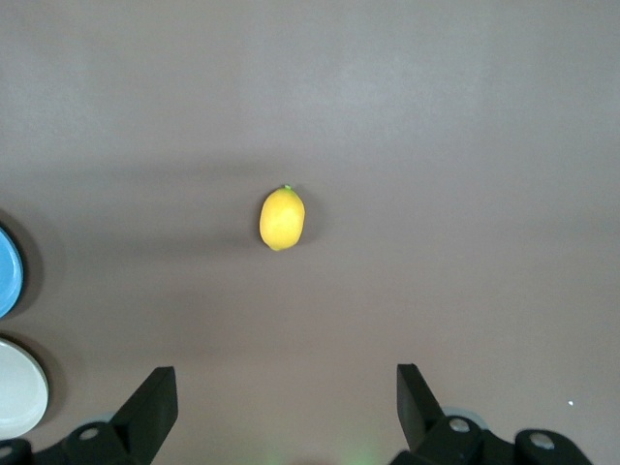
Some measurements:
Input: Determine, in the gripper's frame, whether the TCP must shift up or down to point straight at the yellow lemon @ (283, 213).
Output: You'd move up.
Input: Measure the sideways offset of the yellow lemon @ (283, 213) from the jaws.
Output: 25 millimetres to the left, roughly.
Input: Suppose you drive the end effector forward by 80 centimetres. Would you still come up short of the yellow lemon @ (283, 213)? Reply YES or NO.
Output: NO
